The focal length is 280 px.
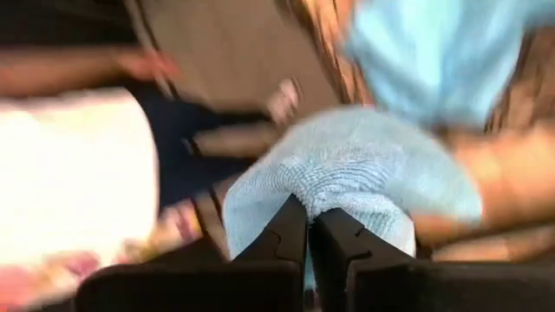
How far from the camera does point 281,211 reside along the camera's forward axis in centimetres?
8.6

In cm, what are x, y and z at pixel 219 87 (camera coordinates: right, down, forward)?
(-41.0, -45.5, 184.0)

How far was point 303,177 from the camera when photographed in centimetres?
10.0

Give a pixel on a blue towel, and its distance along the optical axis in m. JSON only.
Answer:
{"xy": [347, 177], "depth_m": 0.103}

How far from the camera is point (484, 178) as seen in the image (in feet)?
1.129

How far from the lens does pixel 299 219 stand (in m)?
0.080

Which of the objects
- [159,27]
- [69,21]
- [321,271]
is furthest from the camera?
[159,27]

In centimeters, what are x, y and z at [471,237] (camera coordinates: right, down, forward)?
(25.0, 10.7, 36.8)

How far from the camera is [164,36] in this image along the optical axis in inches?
83.65

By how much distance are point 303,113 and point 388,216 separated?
55.73 inches

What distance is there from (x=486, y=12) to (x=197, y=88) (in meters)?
1.915

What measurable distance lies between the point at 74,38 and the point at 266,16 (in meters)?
1.281

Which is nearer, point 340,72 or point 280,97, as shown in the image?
point 340,72

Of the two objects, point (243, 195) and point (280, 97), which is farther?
point (280, 97)

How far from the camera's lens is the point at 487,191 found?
0.346 m

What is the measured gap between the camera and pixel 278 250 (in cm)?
6.3

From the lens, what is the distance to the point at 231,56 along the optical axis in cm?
174.0

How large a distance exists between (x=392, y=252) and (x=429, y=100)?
291 millimetres
